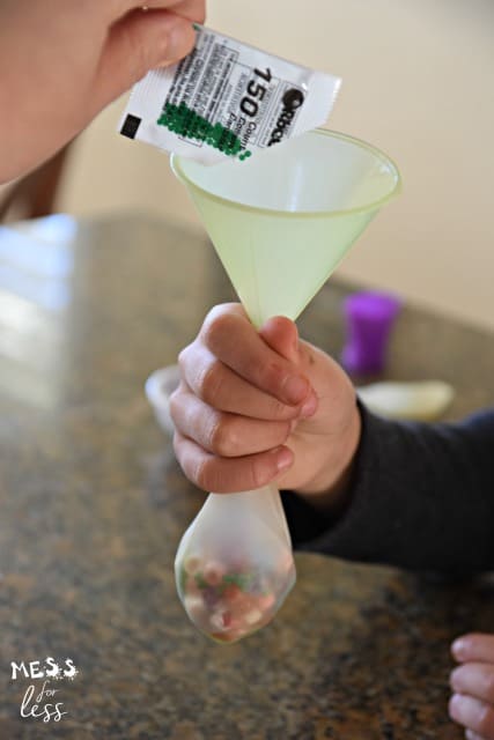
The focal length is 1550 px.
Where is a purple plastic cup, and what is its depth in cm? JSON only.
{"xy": [368, 331], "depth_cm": 89.7}
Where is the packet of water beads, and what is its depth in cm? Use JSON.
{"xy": [226, 102], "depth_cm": 51.5}
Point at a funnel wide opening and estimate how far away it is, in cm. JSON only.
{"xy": [299, 178], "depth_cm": 54.4}
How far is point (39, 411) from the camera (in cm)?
79.1
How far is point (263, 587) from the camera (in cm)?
54.6
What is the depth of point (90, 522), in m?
0.694
